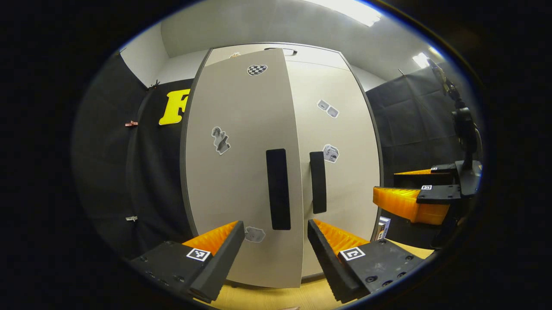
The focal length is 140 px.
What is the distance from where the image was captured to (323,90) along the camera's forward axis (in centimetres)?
30.0

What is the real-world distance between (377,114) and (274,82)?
1.078 m

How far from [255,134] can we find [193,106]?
175mm

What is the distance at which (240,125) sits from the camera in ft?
0.702

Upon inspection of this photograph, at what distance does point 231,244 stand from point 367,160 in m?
0.329

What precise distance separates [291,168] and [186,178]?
20.3 centimetres

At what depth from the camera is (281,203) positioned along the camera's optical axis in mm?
182

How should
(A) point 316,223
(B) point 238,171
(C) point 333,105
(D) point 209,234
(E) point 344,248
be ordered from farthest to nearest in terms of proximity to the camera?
(C) point 333,105 → (B) point 238,171 → (A) point 316,223 → (D) point 209,234 → (E) point 344,248

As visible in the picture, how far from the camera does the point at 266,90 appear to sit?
0.696 feet

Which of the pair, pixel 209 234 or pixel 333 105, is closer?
pixel 209 234

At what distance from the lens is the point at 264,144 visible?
203mm

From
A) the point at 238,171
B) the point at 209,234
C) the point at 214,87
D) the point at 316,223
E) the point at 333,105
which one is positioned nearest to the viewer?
the point at 209,234

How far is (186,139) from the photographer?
0.784 feet

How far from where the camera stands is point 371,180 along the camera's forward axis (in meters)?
0.272

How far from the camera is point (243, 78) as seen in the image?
0.738 feet

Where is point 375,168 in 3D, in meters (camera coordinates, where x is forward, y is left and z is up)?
(0.276, -0.249, -0.033)

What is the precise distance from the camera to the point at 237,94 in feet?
0.730

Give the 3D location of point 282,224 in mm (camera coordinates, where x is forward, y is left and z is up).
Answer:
(179, -11, -113)

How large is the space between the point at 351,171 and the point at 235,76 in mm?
339

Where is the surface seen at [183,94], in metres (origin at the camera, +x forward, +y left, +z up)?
(0.723, 0.641, 0.495)

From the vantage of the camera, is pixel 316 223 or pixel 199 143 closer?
pixel 316 223

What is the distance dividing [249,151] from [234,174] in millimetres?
48

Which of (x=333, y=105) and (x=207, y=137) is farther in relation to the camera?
(x=333, y=105)
